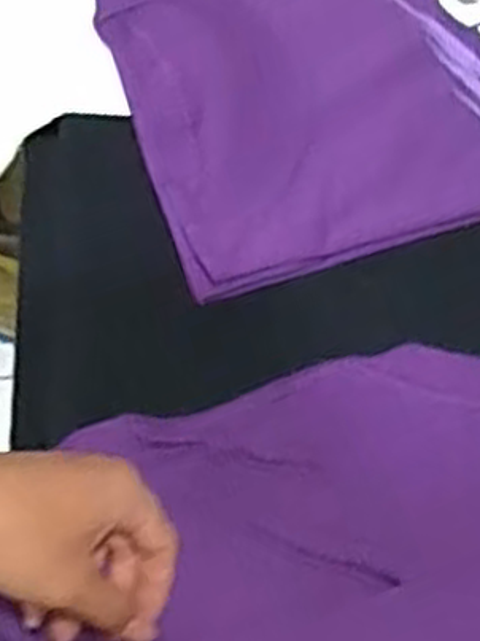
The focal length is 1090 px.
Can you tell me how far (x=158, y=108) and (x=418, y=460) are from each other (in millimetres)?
273

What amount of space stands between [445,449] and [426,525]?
4.6 centimetres

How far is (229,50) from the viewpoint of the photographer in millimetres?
711

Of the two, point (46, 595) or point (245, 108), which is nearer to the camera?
point (46, 595)

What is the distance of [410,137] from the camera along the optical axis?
693 mm

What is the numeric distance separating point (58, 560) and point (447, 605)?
226 mm

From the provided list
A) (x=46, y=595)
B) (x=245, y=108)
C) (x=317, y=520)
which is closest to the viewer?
(x=46, y=595)

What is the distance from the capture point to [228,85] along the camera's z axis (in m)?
0.702

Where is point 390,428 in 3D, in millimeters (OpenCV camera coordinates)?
(87, 63, 631)

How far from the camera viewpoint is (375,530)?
0.614 meters

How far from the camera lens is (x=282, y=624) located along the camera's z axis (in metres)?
0.599

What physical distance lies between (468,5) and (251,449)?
328 millimetres

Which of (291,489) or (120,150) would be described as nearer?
(291,489)

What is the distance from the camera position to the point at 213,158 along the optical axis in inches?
27.06

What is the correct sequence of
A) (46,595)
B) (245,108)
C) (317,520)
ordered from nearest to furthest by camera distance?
(46,595), (317,520), (245,108)

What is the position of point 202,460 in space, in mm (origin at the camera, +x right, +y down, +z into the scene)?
(-21, 79, 622)

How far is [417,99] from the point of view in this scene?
2.303 ft

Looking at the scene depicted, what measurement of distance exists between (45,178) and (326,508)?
28.4cm

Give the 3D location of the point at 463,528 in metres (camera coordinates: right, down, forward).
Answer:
(0.125, 0.117, 0.610)

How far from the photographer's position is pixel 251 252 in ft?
2.166

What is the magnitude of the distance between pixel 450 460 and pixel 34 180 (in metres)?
0.323

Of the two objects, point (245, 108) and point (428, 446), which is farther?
point (245, 108)

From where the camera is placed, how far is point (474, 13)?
71.2 centimetres
